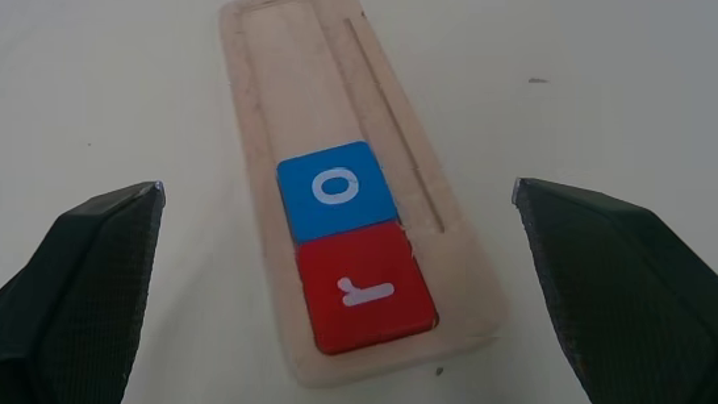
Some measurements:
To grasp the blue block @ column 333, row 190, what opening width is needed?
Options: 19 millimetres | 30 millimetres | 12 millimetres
30 millimetres
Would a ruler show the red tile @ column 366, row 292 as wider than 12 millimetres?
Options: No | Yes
Yes
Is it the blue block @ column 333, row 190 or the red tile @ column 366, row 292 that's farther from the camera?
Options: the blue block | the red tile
the blue block
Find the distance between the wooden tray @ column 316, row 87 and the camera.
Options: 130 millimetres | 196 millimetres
196 millimetres
